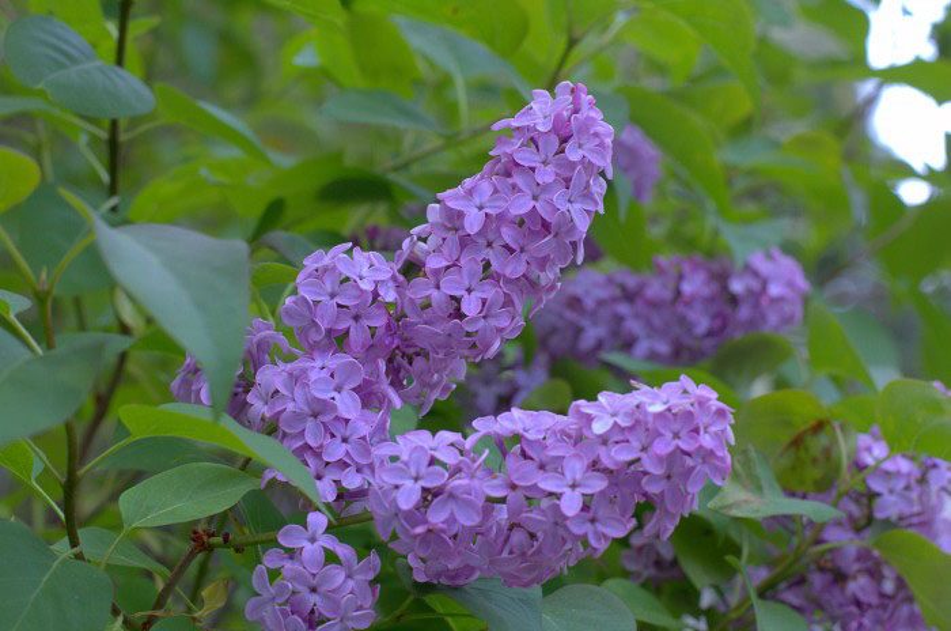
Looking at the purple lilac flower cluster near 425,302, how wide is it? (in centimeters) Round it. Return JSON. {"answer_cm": 7}
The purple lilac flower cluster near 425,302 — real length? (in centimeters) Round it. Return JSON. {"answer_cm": 18}
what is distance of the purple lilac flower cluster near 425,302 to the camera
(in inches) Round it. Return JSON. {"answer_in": 27}
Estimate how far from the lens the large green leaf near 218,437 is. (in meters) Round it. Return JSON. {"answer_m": 0.62}
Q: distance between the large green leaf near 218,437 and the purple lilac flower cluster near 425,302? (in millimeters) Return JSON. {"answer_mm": 106}
